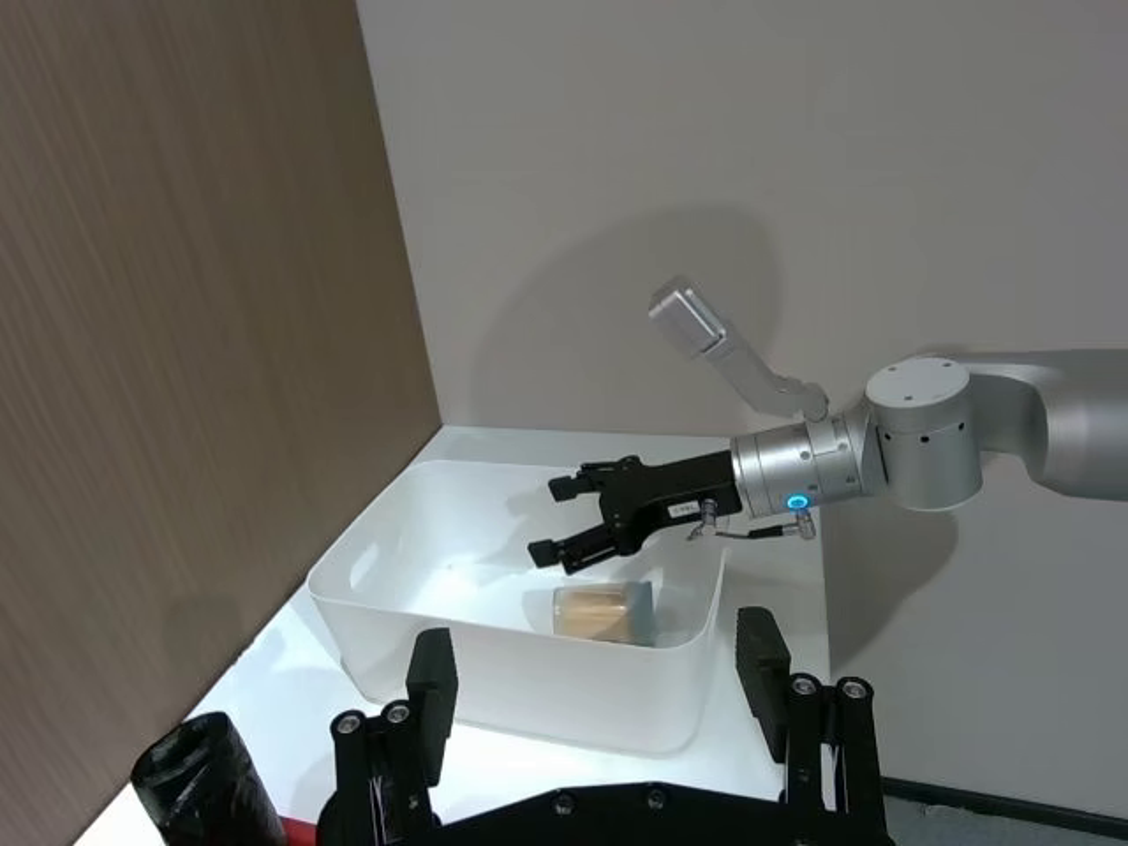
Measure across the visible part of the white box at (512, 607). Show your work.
Physical size ≈ 21.8 cm
Edges: (491, 727), (537, 467)
Size in pixels = √((537 − 491)² + (727 − 467)²) = 264 px
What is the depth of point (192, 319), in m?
0.553
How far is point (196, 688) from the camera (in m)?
0.577
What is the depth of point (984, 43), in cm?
61.8
